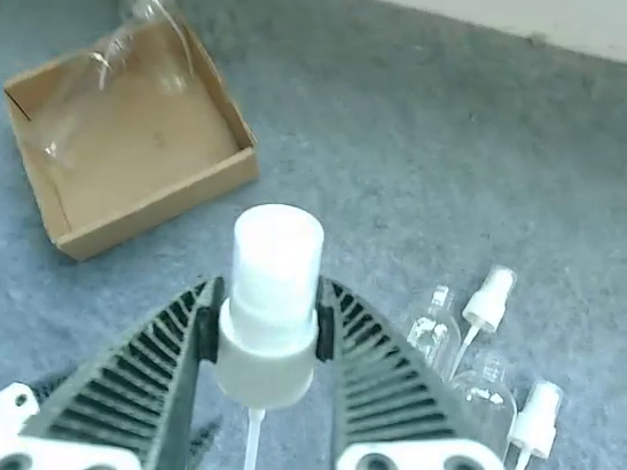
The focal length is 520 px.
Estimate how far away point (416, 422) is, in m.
0.08
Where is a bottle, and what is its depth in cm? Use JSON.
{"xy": [435, 335], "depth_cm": 35.2}
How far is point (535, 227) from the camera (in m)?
0.38
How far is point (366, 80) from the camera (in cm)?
44.3
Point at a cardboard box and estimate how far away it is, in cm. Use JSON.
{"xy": [159, 155], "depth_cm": 42.2}
